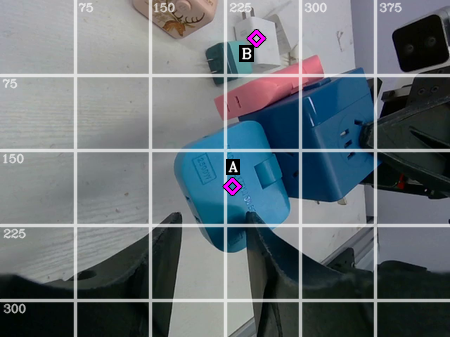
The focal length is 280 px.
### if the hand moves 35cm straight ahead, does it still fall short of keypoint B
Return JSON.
{"estimate": false}

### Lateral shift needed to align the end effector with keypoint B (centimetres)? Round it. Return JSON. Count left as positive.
{"left_cm": -4}

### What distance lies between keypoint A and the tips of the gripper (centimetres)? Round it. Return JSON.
{"estimate_cm": 2}

